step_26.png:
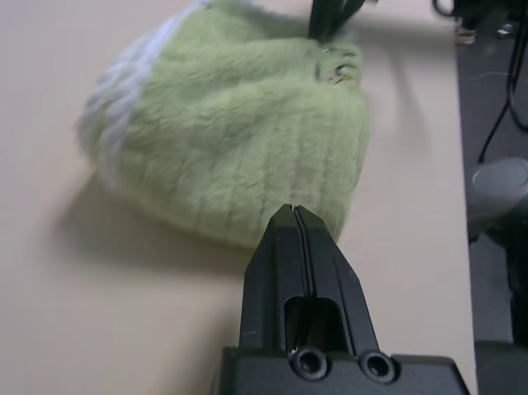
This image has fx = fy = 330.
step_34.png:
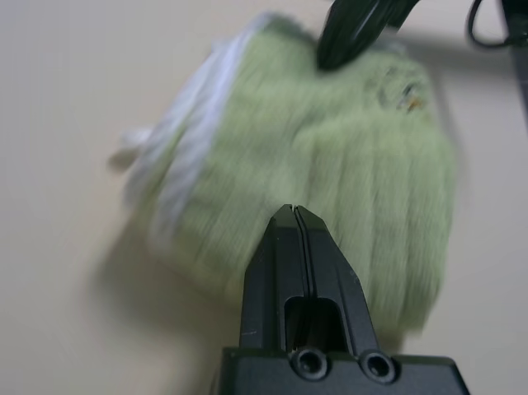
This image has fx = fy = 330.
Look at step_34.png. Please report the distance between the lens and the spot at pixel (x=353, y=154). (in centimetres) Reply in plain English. From the lens, the spot at pixel (x=353, y=154) is about 19.2 centimeters away.
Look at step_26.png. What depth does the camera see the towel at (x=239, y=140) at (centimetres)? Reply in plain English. The z-distance from the camera to the towel at (x=239, y=140) is 14.1 centimeters.
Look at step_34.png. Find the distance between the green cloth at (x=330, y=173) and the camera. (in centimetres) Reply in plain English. The camera sees the green cloth at (x=330, y=173) at a depth of 18.7 centimeters.
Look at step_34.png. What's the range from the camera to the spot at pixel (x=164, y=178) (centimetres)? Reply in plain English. From where the picture was taken, the spot at pixel (x=164, y=178) is about 17.0 centimeters away.
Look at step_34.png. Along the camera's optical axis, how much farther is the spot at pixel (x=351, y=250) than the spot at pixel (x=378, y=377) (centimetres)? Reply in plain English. The distance from the camera to the spot at pixel (x=351, y=250) exceeds that to the spot at pixel (x=378, y=377) by 8.8 centimeters.
